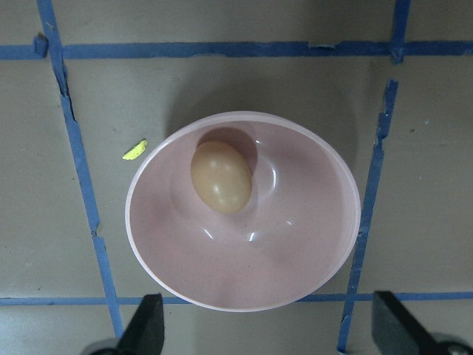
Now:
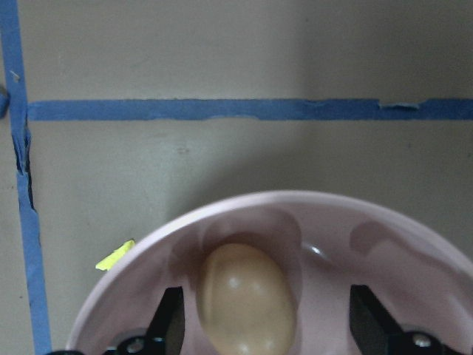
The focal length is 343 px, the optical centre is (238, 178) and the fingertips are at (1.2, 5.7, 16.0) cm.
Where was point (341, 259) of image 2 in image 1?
[279, 148]
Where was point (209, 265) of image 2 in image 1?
[198, 155]
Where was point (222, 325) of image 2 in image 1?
[207, 187]
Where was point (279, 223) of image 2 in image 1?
[241, 127]
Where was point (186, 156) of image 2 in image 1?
[178, 83]
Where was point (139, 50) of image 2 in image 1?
[138, 7]
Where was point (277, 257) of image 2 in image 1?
[239, 148]
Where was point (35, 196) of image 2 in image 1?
[75, 112]
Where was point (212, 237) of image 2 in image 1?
[199, 138]
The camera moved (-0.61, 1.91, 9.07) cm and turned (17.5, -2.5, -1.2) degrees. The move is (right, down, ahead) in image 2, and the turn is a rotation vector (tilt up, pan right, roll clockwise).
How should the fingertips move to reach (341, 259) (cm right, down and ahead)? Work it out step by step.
Same point in image 1: (279, 148)
Lens distortion: small
With the camera's turn undone = (279, 148) rotated by (-17.5, 2.5, 1.2) degrees = (295, 255)
Parallax in x = 295 − 341 = -46 px
Pixels from centre = 295 − 238 = 57 px
Depth = (focal length × move right − pixels from centre × move ahead) ÷ parallax = (343 × (-0.61) − 57 × 9.07) ÷ (-46) = (-209.23 − 516.99) ÷ (-46) = -726.22 ÷ (-46) = 15.8 cm
Right of the camera = (x − centre x) × depth ÷ focal length = (341 − 238) × 15.8 ÷ 343 = 4.7 cm
Down from the camera = (y − centre y) × depth ÷ focal length = (259 − 178) × 15.8 ÷ 343 = 3.7 cm
From the fingertips = (right, down, depth) − fingertips = (4.7, 3.7, 15.8) − (1.2, 5.7, 16.0) = (3.5, -2.0, -0.2) cm
If I closed now, would that point be between the fingertips? no
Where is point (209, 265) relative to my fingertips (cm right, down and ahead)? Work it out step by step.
Same point in image 1: (198, 155)
Lens distortion: small
With the camera's turn undone = (198, 155) rotated by (-17.5, 2.5, 1.2) degrees = (212, 261)
Parallax in y = 261 − 265 = -4 px, too small to triangulate
Depth by eye ≈ 15.4 cm
Right of the camera = (x − centre x) × depth ÷ focal length = (209 − 238) × 15.4 ÷ 343 = -1.3 cm
Down from the camera = (y − centre y) × depth ÷ focal length = (265 − 178) × 15.4 ÷ 343 = 3.9 cm
From the fingertips = (right, down, depth) − fingertips = (-1.3, 3.9, 15.4) − (1.2, 5.7, 16.0) = (-2.5, -1.8, -0.6) cm
If I closed now, would that point be between the fingertips? no
